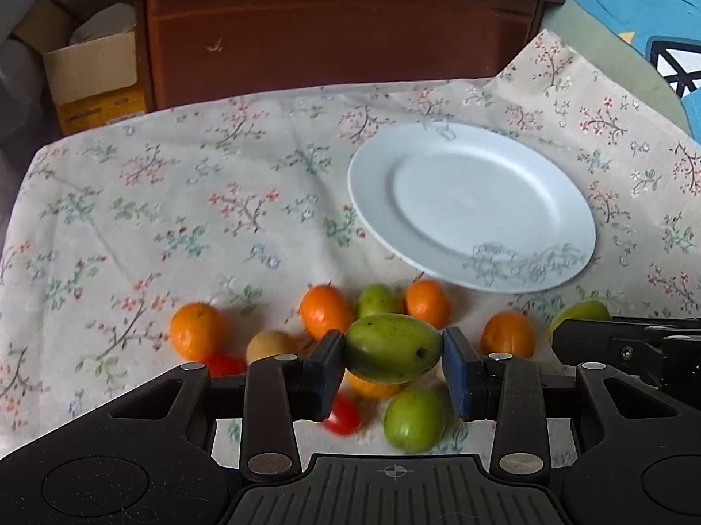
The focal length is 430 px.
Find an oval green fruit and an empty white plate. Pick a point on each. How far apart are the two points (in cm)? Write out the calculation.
Oval green fruit: at (394, 347), depth ≈ 13.9 cm
Empty white plate: at (470, 206), depth ≈ 33.6 cm
Gap across the image ≈ 8.4 cm
Depth gap = 33.6 − 13.9 = 19.7 cm
Distance = √(gap across the image² + depth gap²) = √(8.4² + 19.7²) = 21.4 cm
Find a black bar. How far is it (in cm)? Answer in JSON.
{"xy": [700, 369], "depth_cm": 8.7}
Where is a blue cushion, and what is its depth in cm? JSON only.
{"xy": [683, 29], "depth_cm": 31.4}
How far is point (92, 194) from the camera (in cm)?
28.2
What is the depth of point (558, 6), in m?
0.456
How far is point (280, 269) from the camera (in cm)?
26.6
